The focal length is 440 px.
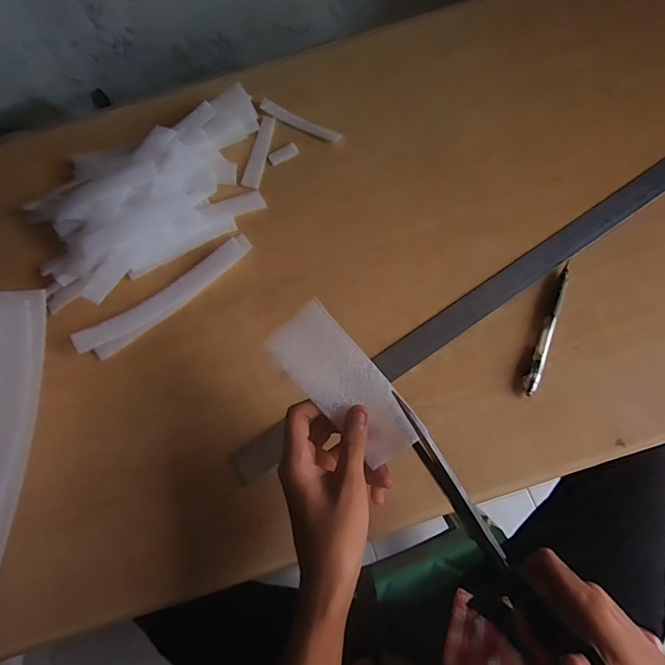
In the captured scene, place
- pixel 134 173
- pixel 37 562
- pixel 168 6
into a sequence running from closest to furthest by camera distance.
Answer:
1. pixel 37 562
2. pixel 134 173
3. pixel 168 6

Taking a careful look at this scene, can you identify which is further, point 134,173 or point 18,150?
point 18,150

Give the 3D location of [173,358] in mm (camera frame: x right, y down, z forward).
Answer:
(-165, 26, 455)

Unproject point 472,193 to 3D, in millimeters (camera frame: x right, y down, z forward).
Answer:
(156, -155, 491)

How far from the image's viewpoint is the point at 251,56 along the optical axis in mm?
1171

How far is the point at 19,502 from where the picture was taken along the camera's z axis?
39.4 cm

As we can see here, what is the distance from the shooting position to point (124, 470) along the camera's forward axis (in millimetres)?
414

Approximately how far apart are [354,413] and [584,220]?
13.27 inches

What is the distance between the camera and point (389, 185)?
1.657 feet

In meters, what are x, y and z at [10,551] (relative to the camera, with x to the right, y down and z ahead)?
(-0.277, 0.188, 0.378)

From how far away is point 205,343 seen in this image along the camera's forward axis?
1.512 ft

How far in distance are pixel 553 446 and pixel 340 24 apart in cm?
122.8

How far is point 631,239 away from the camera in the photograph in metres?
0.45

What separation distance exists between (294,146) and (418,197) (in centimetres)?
16.0

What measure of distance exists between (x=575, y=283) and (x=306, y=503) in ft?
1.09

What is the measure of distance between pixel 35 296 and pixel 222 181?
0.737 feet

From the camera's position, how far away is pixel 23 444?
1.349ft

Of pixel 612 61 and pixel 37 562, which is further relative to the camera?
pixel 612 61

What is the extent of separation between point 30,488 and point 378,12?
1.33 m

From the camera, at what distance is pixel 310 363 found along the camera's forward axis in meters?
0.33

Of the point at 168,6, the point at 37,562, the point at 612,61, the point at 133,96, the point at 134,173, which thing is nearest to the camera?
the point at 37,562

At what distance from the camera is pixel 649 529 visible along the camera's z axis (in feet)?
1.89

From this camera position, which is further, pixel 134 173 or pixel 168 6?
pixel 168 6
